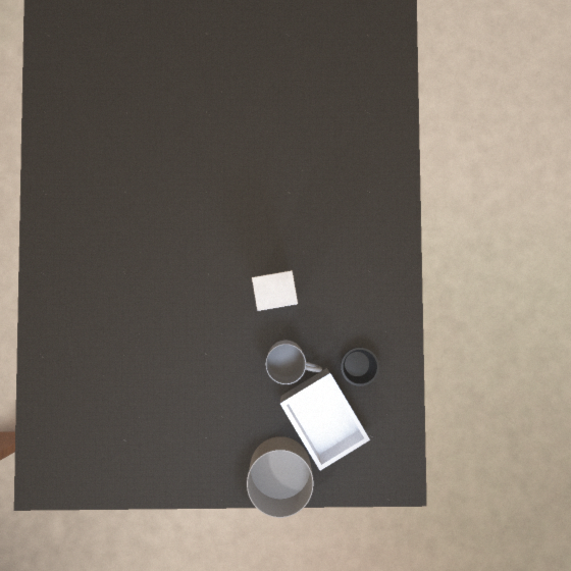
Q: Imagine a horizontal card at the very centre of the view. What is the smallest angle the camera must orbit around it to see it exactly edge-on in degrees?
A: 88 deg
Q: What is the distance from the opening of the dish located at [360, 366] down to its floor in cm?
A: 3 cm
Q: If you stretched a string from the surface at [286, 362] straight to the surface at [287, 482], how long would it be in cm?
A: 28 cm
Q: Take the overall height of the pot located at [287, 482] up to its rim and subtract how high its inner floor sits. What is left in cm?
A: 7 cm
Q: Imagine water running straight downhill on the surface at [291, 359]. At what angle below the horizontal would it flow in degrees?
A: 0 deg
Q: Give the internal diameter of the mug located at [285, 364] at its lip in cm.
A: 9 cm
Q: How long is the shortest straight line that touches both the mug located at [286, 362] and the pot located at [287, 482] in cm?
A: 14 cm
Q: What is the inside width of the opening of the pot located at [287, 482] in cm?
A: 14 cm
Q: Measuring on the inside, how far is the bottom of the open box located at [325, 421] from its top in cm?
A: 5 cm
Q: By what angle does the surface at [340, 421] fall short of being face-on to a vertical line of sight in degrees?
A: 0 deg
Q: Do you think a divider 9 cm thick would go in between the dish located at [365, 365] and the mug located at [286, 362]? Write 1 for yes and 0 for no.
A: 0
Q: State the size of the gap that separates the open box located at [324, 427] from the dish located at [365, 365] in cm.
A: 2 cm
